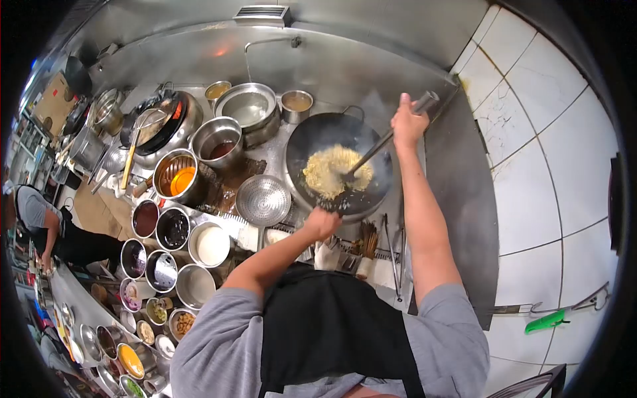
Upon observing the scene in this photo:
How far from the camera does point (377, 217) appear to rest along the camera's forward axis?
941 mm

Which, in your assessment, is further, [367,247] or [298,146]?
[367,247]

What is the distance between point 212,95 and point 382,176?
1026 millimetres

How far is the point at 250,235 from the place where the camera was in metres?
0.78

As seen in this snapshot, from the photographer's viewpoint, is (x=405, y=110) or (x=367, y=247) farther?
(x=367, y=247)

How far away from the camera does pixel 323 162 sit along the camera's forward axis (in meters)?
0.83

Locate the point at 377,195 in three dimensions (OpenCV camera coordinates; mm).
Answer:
(254, -31, 784)

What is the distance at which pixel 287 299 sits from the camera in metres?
0.35

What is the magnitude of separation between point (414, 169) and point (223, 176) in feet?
2.61

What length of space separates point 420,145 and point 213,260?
115.9 centimetres

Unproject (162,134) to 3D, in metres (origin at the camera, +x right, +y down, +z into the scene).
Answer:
(-0.771, -0.351, 0.786)

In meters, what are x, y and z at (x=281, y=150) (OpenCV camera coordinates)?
(-0.160, -0.261, 0.974)

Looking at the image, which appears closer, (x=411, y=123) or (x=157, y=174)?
(x=411, y=123)

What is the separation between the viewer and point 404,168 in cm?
41.7

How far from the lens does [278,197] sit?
873mm

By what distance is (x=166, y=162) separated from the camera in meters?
0.68

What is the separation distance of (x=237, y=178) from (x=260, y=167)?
0.12 metres

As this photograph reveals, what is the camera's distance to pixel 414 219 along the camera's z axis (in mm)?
396

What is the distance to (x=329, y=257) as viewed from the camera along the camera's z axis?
72.8 cm

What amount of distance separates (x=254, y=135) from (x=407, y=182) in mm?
776

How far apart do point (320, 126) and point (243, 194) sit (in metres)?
0.43
